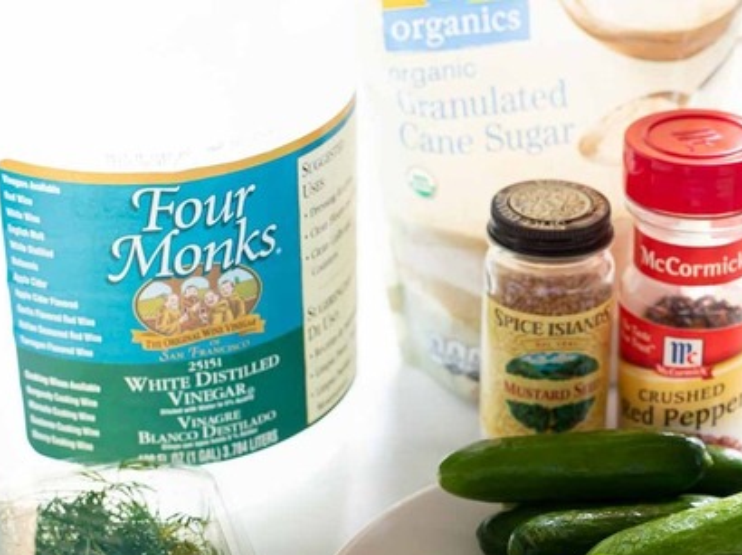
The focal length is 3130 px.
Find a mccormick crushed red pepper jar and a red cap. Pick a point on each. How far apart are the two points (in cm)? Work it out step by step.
Mccormick crushed red pepper jar: pixel (690, 275), depth ≈ 107.4 cm
Red cap: pixel (697, 163), depth ≈ 104.4 cm
Gap across the image ≈ 3.6 cm
Depth gap = 107.4 − 104.4 = 3.0 cm
Total distance = √(gap across the image² + depth gap²) = √(3.6² + 3.0²) = 4.7 cm
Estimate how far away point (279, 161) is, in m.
1.043
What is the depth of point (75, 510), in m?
1.026
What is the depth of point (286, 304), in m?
1.073
